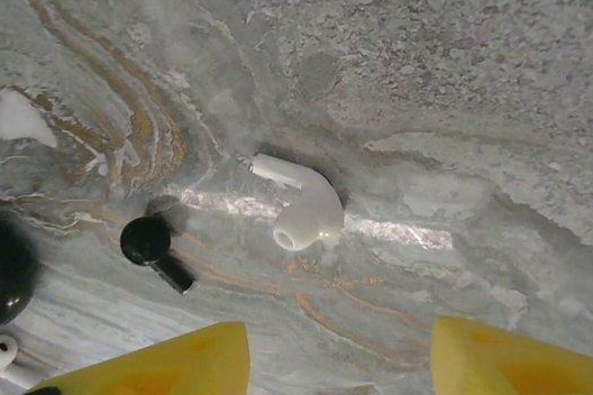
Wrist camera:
[request] how far left or right do the fingers have to go to be in line with the black earbud at x=155, y=247
(in centimeters) Leave out the unit. Use signs: + is right.
[reply] -5.8
[request] how far left or right do the fingers have to go to be in line with the white earbud at x=301, y=201
(in centimeters) Leave out the unit. Positive means right.
[reply] -1.0
[request] After a 2cm push forward along its pointing axis, is the end effector still shy of the black earbud at x=155, y=247? Write 1 for yes and 0 for no.
[reply] 1
[request] From the fingertips, how far forward (along the gripper axis) is the white earbud at x=301, y=201 in centimeters? Leave out the unit.
[reply] 4.1
[request] In the wrist-mounted camera's frame, is an up or a down shift needed to point at the white earbud at x=301, y=201?
[reply] up
